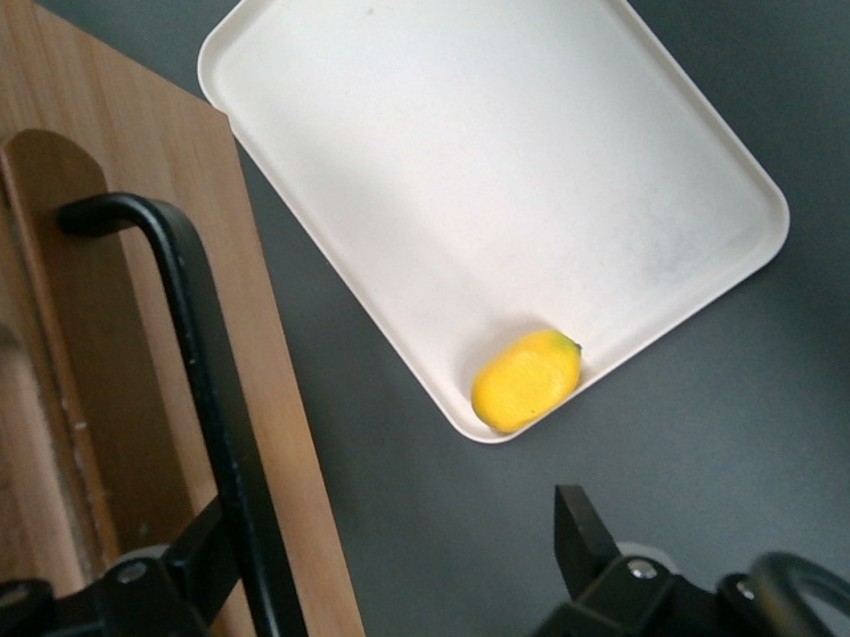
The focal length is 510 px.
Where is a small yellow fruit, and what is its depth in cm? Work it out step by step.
Location: (526, 381)
Opposite edges: (479, 418), (576, 343)
Apparent size = √((576 − 479)² + (418 − 343)²) = 123 px
Real size ≈ 8.1 cm
Distance = focal length × real size ÷ apparent size = 510 × 8.1 ÷ 123 = 33.6 cm
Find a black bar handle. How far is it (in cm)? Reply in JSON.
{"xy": [213, 398], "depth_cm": 11.7}
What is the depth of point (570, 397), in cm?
36.7
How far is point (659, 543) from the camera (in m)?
0.367
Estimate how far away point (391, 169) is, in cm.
37.7
